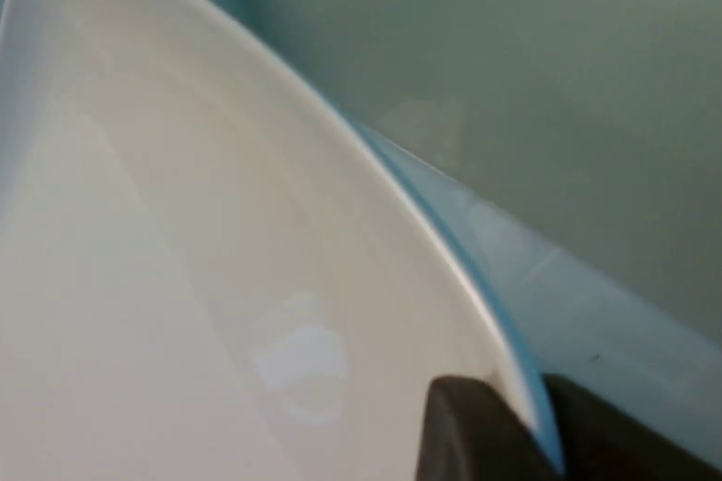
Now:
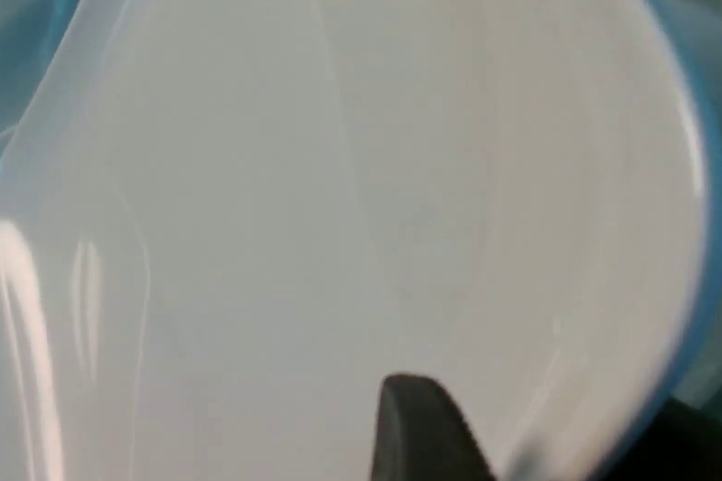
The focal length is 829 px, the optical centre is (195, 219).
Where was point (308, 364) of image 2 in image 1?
out of view
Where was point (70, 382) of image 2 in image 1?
out of view
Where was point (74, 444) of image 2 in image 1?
out of view
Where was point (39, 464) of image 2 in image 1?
out of view
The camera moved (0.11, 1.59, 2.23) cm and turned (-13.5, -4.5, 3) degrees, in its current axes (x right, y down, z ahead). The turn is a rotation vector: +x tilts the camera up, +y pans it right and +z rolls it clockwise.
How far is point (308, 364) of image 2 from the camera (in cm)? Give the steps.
Same point in image 1: out of view, so can't triangulate
Estimated depth ≈ 29.4 cm
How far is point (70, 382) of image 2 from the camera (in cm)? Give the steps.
Same point in image 1: out of view, so can't triangulate
Estimated depth ≈ 33.3 cm
